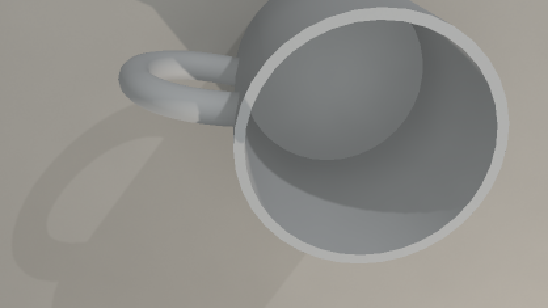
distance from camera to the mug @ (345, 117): 9.6 inches
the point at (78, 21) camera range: 8.9 inches
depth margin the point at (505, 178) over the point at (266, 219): 3.3 inches
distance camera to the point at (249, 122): 8.9 inches
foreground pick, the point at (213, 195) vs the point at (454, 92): the point at (454, 92)
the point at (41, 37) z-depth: 9.0 inches
